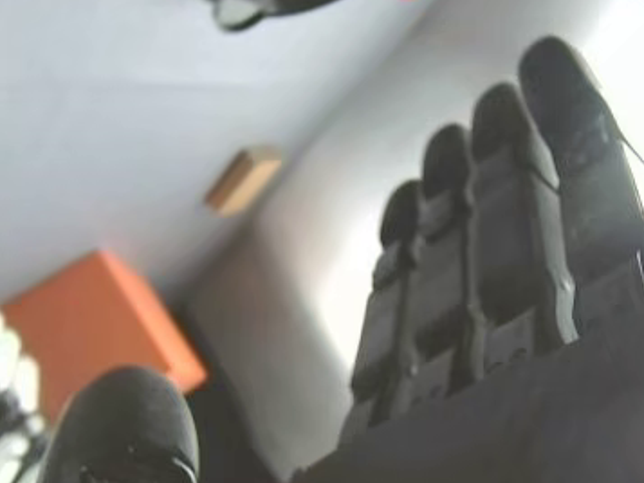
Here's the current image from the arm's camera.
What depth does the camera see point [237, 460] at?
61.3 cm
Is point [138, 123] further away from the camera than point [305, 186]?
no
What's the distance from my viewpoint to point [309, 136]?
47.2 cm
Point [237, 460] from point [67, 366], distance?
24.3 cm
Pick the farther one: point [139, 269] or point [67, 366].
point [139, 269]
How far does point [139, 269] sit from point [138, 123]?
19.5 cm
